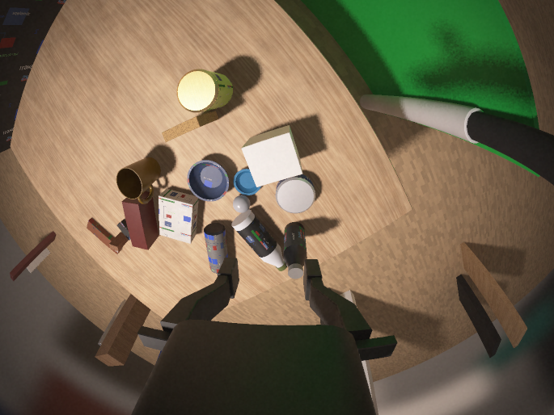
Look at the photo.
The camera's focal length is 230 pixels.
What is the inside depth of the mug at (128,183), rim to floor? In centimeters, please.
9.0 cm
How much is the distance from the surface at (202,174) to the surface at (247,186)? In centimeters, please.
10.6 cm
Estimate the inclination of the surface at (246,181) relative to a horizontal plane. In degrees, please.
0°
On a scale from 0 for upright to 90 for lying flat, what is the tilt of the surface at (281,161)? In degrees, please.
90°
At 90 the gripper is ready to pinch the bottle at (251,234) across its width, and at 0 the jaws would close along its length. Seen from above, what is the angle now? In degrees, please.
56°
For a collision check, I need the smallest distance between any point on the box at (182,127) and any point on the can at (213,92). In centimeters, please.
0.6 cm
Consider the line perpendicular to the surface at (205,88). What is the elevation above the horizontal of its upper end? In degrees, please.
90°
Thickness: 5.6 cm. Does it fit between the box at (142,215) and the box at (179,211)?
no
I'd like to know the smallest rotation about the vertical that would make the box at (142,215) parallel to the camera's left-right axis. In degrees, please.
83°
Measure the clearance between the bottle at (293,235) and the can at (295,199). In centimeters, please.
4.1 cm
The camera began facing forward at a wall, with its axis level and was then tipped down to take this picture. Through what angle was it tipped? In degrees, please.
62°
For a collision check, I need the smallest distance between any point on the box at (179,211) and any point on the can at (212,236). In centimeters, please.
2.8 cm
